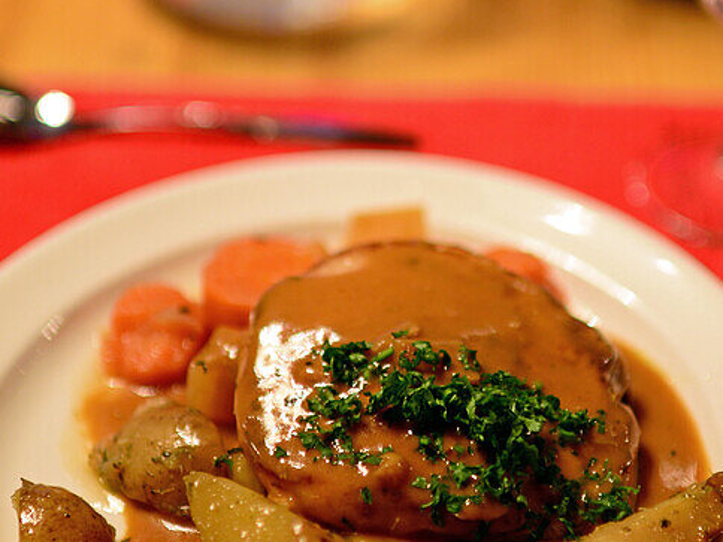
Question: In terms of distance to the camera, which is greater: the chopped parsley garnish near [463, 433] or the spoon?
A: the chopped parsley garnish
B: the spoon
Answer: B

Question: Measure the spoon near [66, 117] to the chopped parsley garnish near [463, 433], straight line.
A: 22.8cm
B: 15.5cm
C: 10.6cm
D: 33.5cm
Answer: A

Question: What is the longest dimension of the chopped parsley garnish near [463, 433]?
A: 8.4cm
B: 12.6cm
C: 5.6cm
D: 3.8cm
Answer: A

